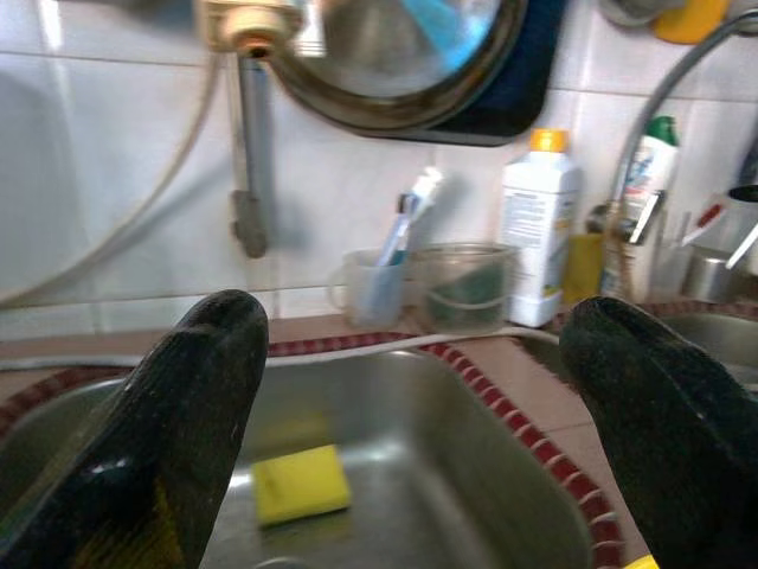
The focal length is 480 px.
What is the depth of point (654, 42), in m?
0.610
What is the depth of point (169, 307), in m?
0.525
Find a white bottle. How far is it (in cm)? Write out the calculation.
Position in the image: (543, 180)
Opposite edges: (531, 326), (546, 129)
Apparent size = √((546 - 531)² + (326 - 129)²) = 198 px
Physical size ≈ 22.5 cm
Depth = focal length × physical size / apparent size = 480 × 22.5 / 198 = 54.5 cm
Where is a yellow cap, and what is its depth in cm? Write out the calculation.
Position in the image: (546, 139)
Opposite edges: (531, 139), (566, 141)
Apparent size = √((566 - 531)² + (141 - 139)²) = 35 px
Physical size ≈ 3.9 cm
Depth = focal length × physical size / apparent size = 480 × 3.9 / 35 = 53.5 cm
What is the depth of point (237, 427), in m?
0.085
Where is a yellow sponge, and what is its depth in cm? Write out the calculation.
Position in the image: (299, 485)
Opposite edges: (254, 495), (343, 475)
Apparent size = √((343 - 254)² + (495 - 475)²) = 91 px
Physical size ≈ 9.2 cm
Depth = focal length × physical size / apparent size = 480 × 9.2 / 91 = 48.5 cm
